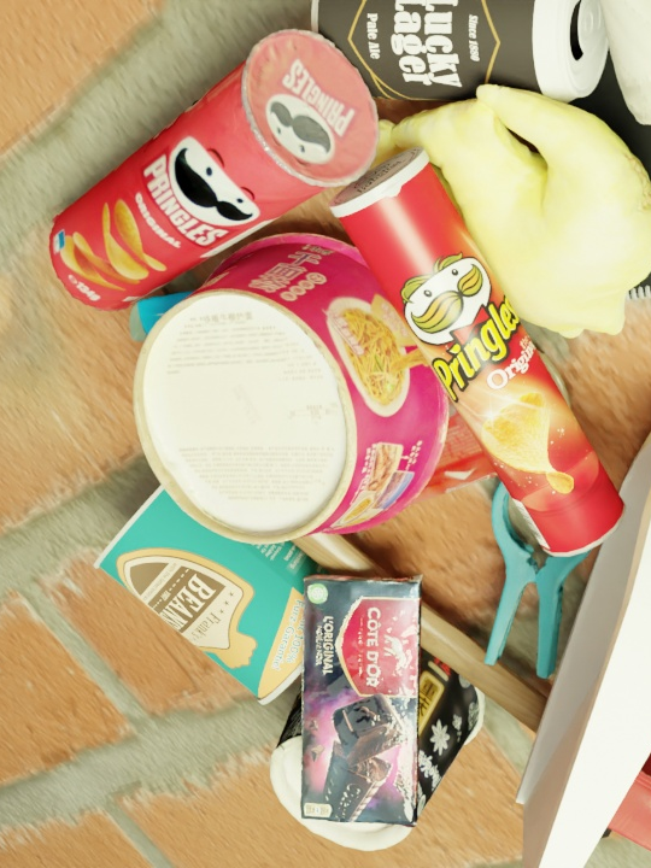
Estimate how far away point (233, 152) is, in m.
0.544
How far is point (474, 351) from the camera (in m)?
0.524
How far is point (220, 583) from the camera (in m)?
0.693
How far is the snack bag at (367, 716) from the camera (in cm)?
68.6
